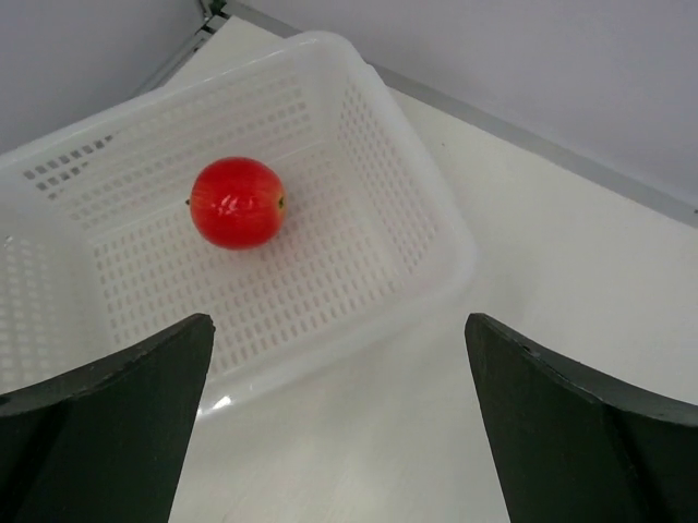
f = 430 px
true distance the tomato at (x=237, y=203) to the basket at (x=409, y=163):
13.8 centimeters.
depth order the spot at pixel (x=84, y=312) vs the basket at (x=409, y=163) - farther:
The spot at pixel (x=84, y=312).
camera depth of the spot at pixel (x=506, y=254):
38.9 centimeters.
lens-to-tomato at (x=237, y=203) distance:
34.0 centimeters.
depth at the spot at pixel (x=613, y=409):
7.3 centimeters.
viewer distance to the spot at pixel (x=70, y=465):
7.4 centimeters.
